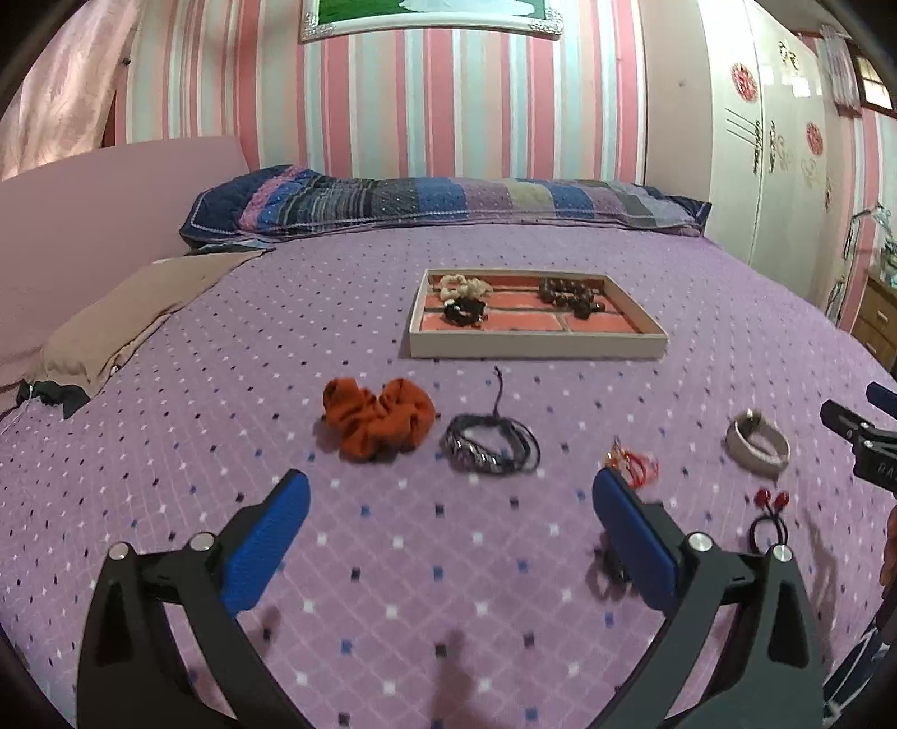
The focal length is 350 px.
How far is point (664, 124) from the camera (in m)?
1.245
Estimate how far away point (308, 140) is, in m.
1.432
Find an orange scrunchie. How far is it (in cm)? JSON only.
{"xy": [393, 421], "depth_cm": 26.2}
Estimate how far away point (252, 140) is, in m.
1.372
